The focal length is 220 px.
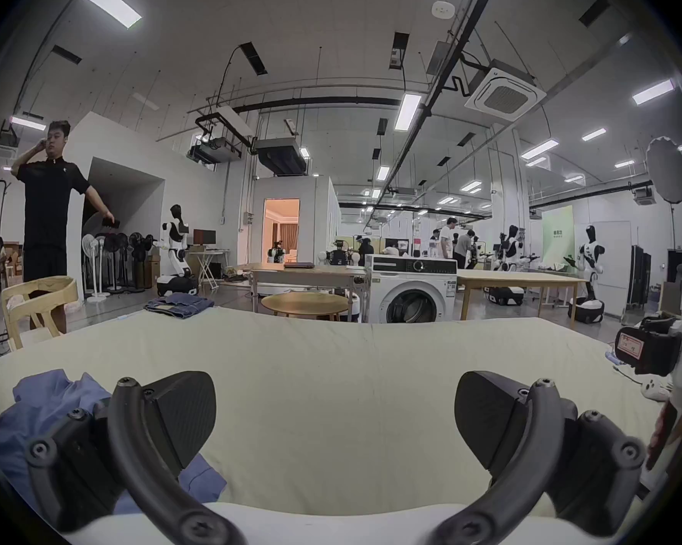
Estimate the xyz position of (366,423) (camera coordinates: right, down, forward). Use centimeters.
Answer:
(4.7, 26.2, 32.1)

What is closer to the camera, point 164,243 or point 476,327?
point 476,327

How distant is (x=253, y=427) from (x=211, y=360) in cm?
27.0

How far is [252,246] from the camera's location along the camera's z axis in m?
6.213

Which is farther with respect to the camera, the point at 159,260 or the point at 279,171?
the point at 279,171

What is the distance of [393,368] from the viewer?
52.2cm

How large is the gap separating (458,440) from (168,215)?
17.778 feet

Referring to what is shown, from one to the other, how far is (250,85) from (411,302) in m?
5.829

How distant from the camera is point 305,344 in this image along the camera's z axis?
0.659 metres

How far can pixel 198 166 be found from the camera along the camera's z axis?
4.412 m

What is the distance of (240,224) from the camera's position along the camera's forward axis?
18.253ft

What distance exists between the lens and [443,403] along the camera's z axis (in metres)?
0.365

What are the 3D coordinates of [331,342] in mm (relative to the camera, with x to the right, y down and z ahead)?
(-30, 230, 693)

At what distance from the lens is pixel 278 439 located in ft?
0.866

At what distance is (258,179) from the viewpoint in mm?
6018

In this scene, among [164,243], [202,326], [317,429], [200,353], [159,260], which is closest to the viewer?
[317,429]

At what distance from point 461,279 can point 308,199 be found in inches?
217.39

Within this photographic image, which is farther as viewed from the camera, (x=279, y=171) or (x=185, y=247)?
(x=279, y=171)

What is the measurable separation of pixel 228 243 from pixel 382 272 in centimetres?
537.1

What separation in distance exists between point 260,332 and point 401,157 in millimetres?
6379

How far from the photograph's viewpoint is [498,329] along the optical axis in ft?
2.558

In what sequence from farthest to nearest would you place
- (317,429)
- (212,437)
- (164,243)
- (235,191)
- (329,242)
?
(329,242)
(235,191)
(164,243)
(317,429)
(212,437)

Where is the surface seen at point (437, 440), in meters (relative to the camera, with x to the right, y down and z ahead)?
(0.158, 0.272, 0.264)
